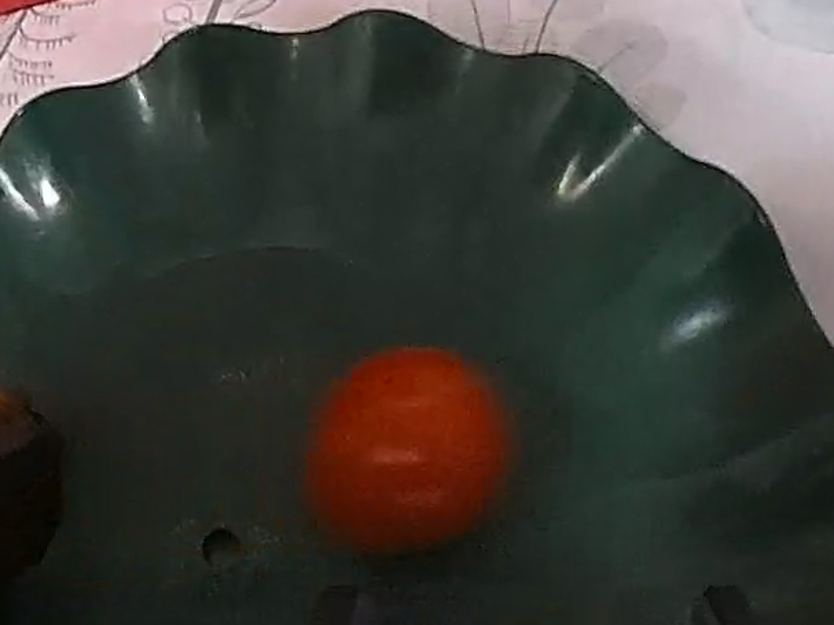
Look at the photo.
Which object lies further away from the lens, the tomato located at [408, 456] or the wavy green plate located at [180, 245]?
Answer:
The wavy green plate is further away.
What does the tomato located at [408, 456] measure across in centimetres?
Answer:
About 3.3 cm across.
